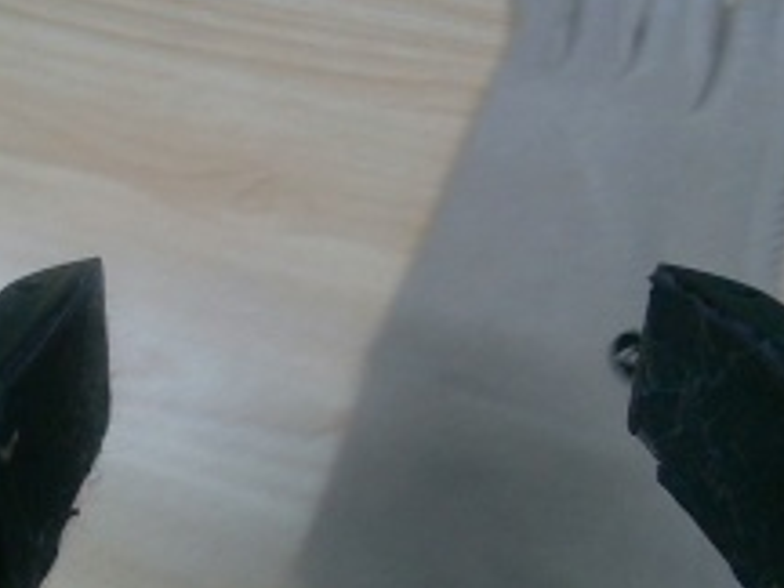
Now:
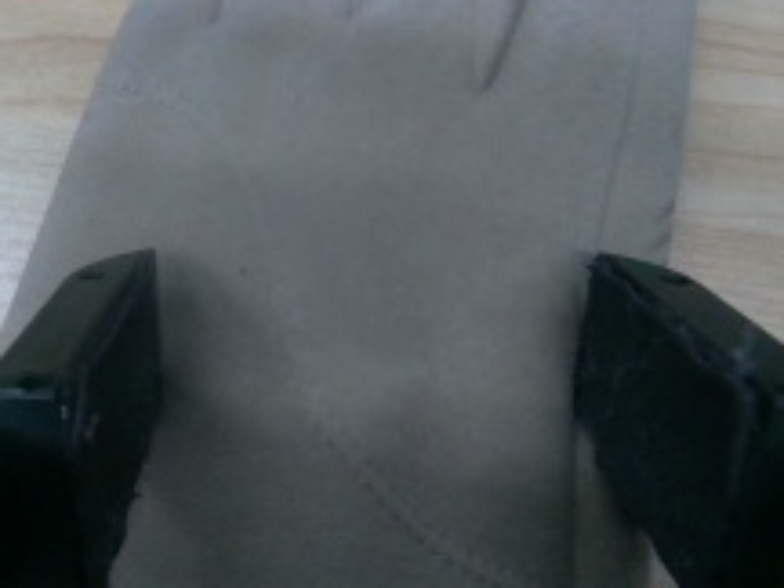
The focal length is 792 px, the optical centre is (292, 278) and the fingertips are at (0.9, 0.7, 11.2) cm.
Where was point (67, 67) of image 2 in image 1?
[453, 95]
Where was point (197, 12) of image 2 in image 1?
[539, 66]
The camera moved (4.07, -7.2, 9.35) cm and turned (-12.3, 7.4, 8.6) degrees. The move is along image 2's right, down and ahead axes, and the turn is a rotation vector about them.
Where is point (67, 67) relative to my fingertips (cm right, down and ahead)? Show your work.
In image 1: (453, 95)
Lens distortion: small
Without the rotation = (453, 95) rotated by (12.3, -7.4, -8.6) degrees = (313, -108)
Disparity in x = 313 - 67 = 246 px
Pixels from centre = 313 - 292 = 21 px
Depth = (focal length * move right - pixels from centre * move ahead) / disparity = (792 * 4.07 - 21 * 9.35) / 246 = (3223.44 - 196.35) / 246 = 3027.09 / 246 = 12.3 cm
Right of the camera = (x - centre x) * depth / focal length = (67 - 292) * 12.3 / 792 = -3.5 cm
Down from the camera = (y - centre y) * depth / focal length = (67 - 278) * 12.3 / 792 = -3.3 cm
From the fingertips = (right, down, depth) - fingertips = (-3.5, -3.3, 12.3) - (0.9, 0.7, 11.2) = (-4.4, -4.0, 1.1) cm
Between the fingers? no
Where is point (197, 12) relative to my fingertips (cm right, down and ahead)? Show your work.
In image 1: (539, 66)
Lens distortion: small
Without the rotation = (539, 66) rotated by (12.3, -7.4, -8.6) degrees = (398, -151)
Disparity in x = 398 - 197 = 201 px
Pixels from centre = 398 - 292 = 106 px
Depth = (focal length * move right - pixels from centre * move ahead) / disparity = (792 * 4.07 - 106 * 9.35) / 201 = (3223.44 - 991.1) / 201 = 2232.34 / 201 = 11.1 cm
Right of the camera = (x - centre x) * depth / focal length = (197 - 292) * 11.1 / 792 = -1.3 cm
Down from the camera = (y - centre y) * depth / focal length = (12 - 278) * 11.1 / 792 = -3.7 cm
From the fingertips = (right, down, depth) - fingertips = (-1.3, -3.7, 11.1) - (0.9, 0.7, 11.2) = (-2.2, -4.4, -0.1) cm
Between the fingers? no
